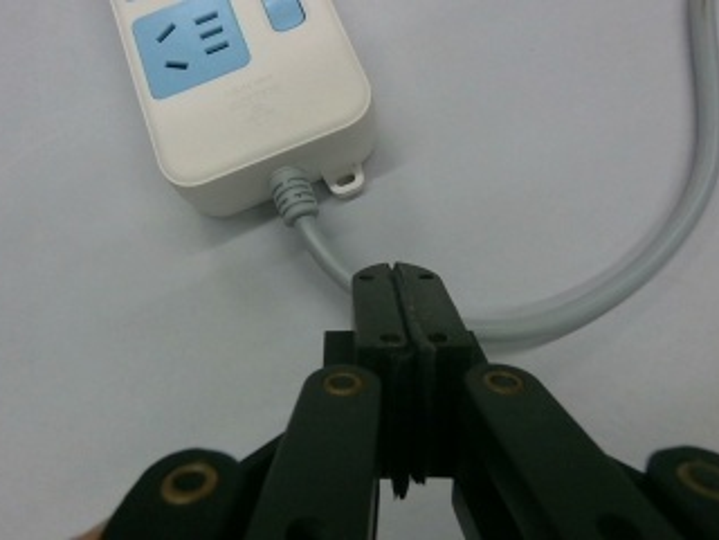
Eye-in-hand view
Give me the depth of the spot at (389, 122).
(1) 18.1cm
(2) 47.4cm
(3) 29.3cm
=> 1
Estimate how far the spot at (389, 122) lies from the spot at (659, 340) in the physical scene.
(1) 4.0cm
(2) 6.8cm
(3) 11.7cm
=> 3
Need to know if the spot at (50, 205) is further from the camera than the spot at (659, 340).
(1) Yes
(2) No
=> 1
